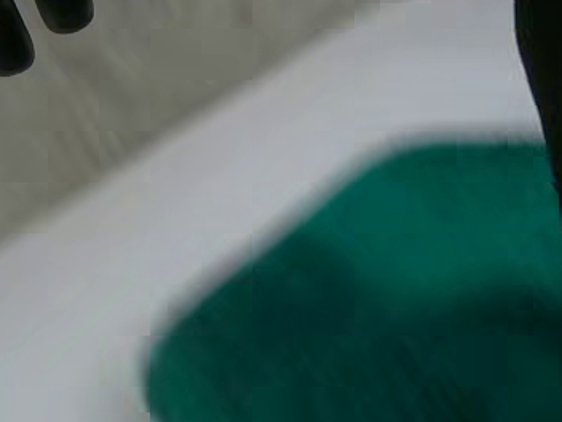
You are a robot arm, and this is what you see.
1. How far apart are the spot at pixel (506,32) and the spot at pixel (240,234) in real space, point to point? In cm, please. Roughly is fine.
approximately 31 cm
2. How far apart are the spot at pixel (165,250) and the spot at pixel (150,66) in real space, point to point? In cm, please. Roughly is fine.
approximately 25 cm
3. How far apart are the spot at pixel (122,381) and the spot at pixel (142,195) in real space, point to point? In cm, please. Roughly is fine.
approximately 32 cm
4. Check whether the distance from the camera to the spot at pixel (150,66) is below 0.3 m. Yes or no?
no
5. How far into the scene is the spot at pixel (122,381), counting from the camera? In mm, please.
approximately 339 mm
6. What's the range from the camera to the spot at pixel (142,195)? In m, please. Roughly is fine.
approximately 0.63 m
